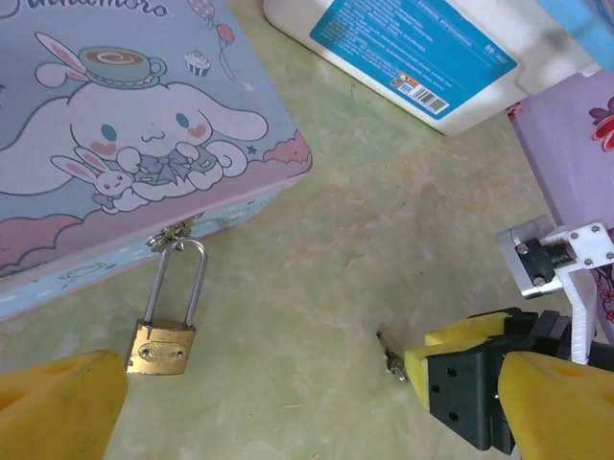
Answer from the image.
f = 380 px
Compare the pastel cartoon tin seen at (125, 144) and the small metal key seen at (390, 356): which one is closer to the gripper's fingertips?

pastel cartoon tin

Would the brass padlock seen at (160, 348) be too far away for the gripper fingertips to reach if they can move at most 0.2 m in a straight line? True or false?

false

